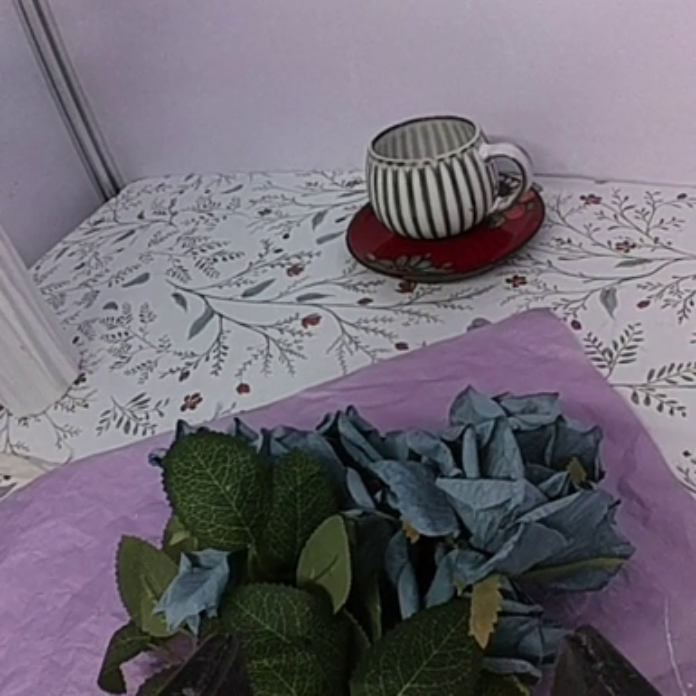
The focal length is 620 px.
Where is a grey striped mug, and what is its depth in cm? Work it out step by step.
Pixel: (432, 178)
Edges: (367, 191), (529, 158)
Size in pixels = √((529 - 367)² + (191 - 158)²) = 165 px
Actual size ≈ 12.3 cm
Depth = focal length × actual size / size in pixels = 620 × 12.3 / 165 = 46.2 cm
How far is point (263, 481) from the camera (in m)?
0.211
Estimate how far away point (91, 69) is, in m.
0.668
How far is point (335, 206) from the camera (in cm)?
57.6
